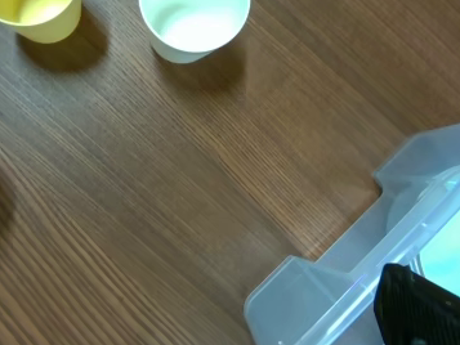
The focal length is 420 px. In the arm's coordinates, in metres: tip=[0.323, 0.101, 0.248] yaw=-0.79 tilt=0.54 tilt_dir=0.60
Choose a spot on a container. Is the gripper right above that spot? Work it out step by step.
Container: pixel (287, 307)
Spot straight below the gripper: (144, 198)
Error right in the image ~ 0.109 m
Error up in the image ~ -0.081 m
Image right, in the arm's axes = (cos(yaw), sin(yaw)) = (cos(-0.79), sin(-0.79)) = (0.704, -0.710)
Image up, in the arm's axes = (-sin(yaw), cos(yaw)) = (0.710, 0.704)
Move = error right * image right + error up * image up = 0.109 * (0.704, -0.710) + (-0.081) * (0.710, 0.704) = (0.019, -0.134) m
Target = tip + move = (0.323, 0.101) + (0.019, -0.134) = (0.342, -0.033) m
Length of the move = sqrt(0.019**2 + (-0.134)**2) = 0.135 m
Lined up (within 0.02 m)? 0.135 >= 0.02, so no
